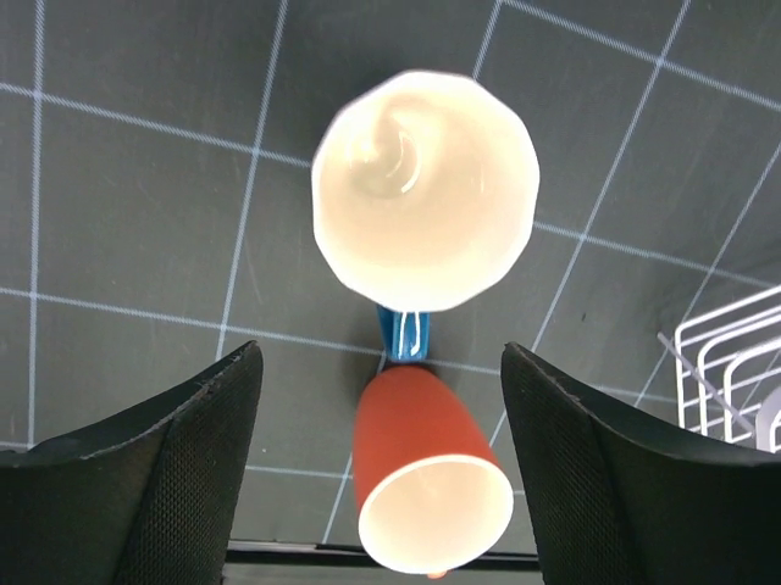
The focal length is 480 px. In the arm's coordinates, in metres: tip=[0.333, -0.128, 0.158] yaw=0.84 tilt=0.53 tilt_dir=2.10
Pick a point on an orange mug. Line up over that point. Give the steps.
Orange mug: at (432, 488)
Going straight down, the gripper lands at: (339, 235)
Error right in the picture ~ 0.048 m
Error up in the picture ~ -0.151 m
Picture right, in the arm's axes = (cos(yaw), sin(yaw)) = (cos(0.84), sin(0.84)) = (0.667, 0.745)
Picture up, in the arm's axes = (-sin(yaw), cos(yaw)) = (-0.745, 0.667)
Move = error right * picture right + error up * picture up = 0.048 * (0.667, 0.745) + (-0.151) * (-0.745, 0.667) = (0.145, -0.065) m
New position = tip + move = (0.333, -0.128) + (0.145, -0.065) = (0.478, -0.193) m
Length of the move = sqrt(0.145**2 + (-0.065)**2) = 0.159 m
Lined up already (within 0.02 m)? 0.159 >= 0.02, so no
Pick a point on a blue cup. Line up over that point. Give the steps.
Blue cup: at (405, 329)
Going straight down, the gripper lands at: (339, 235)
Error right in the picture ~ 0.018 m
Error up in the picture ~ -0.014 m
Picture right, in the arm's axes = (cos(yaw), sin(yaw)) = (cos(0.84), sin(0.84)) = (0.667, 0.745)
Picture up, in the arm's axes = (-sin(yaw), cos(yaw)) = (-0.745, 0.667)
Move = error right * picture right + error up * picture up = 0.018 * (0.667, 0.745) + (-0.014) * (-0.745, 0.667) = (0.022, 0.004) m
New position = tip + move = (0.333, -0.128) + (0.022, 0.004) = (0.355, -0.124) m
Length of the move = sqrt(0.022**2 + 0.004**2) = 0.022 m
Lined up already (within 0.02 m)? 0.022 >= 0.02, so no
